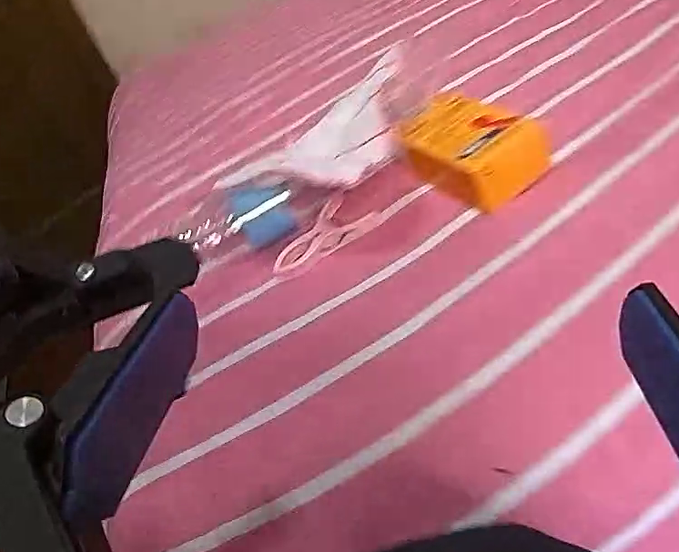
Question: Distance from camera to the point at (x=14, y=158): does it exceed 400 cm? Reply YES or NO.
Answer: NO

Question: What distance is the point at (x=471, y=52) from the camera at? (Unit: centimetres)
Answer: 61.7

Question: Estimate the camera's range to the point at (x=448, y=483). (Unit: centimetres)
Answer: 29.4

Question: So how far away from us is the point at (x=167, y=528) in this picture? (Unit: centimetres)
Answer: 33.9

Question: depth of the point at (x=395, y=534)
(Unit: centimetres)
Answer: 28.9

Question: How far off is the point at (x=433, y=392) from whoever took this picture? (Unit: centimetres)
Answer: 33.1

Question: does the point at (x=203, y=14) exceed 300 cm in distance from the camera
Reply YES or NO.
Answer: NO

